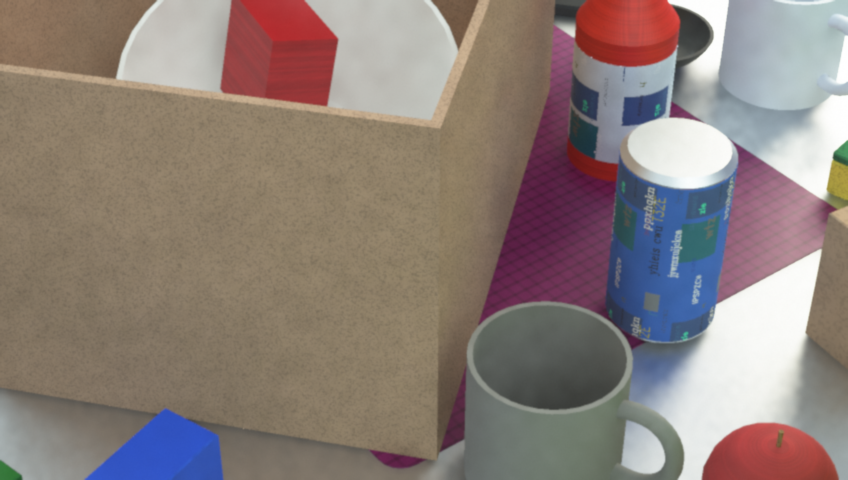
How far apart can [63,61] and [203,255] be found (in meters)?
0.19

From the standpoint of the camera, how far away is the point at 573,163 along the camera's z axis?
108.9cm

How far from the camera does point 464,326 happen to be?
2.972 feet

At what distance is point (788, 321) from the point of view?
0.97m

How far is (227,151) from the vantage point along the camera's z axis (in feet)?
2.54

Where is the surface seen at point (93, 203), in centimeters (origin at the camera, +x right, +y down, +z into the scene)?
(-16.8, -1.9, 81.5)

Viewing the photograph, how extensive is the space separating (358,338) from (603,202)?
0.28 m

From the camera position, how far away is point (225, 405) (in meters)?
0.89

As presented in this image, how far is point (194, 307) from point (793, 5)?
19.28 inches

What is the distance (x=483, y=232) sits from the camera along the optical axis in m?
0.93

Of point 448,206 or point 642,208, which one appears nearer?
point 448,206

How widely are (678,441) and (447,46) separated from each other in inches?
10.77

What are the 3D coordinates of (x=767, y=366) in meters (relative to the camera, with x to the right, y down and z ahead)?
(0.201, 0.074, 0.935)

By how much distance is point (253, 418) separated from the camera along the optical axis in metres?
0.89

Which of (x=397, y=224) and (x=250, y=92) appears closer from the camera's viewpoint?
(x=397, y=224)

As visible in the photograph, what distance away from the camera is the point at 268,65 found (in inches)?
35.52

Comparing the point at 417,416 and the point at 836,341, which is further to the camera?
the point at 836,341
